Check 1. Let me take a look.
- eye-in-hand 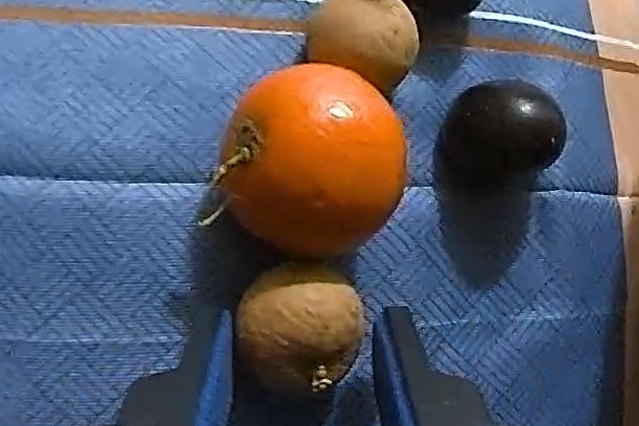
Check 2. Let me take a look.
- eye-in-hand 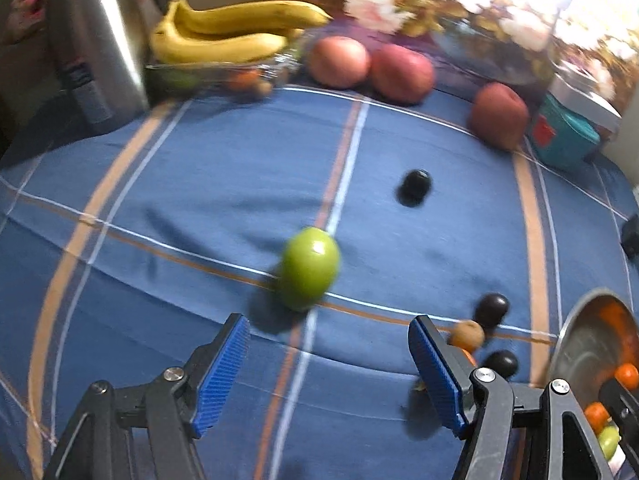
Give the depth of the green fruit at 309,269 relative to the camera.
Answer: 0.166 metres.
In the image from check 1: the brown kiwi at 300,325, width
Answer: 0.025 metres.
